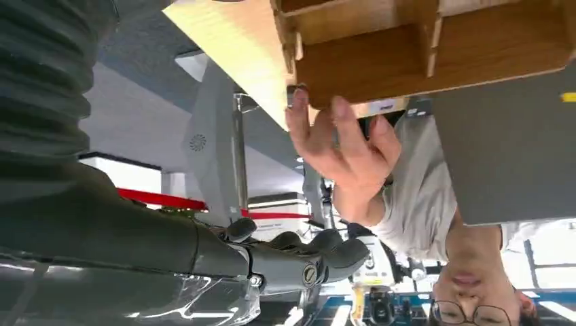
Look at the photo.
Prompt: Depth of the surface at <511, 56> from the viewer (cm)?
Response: Depth: 22.1 centimetres.

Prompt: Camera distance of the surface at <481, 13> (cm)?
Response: Estimated at 23.5 centimetres.

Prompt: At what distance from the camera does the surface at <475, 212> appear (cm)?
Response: 33.4 centimetres from the camera.

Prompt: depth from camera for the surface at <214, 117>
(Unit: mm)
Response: It's about 1511 millimetres away.

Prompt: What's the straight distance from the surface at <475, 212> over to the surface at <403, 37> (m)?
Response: They're about 0.217 metres apart.

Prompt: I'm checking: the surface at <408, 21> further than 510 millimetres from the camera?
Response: Nope

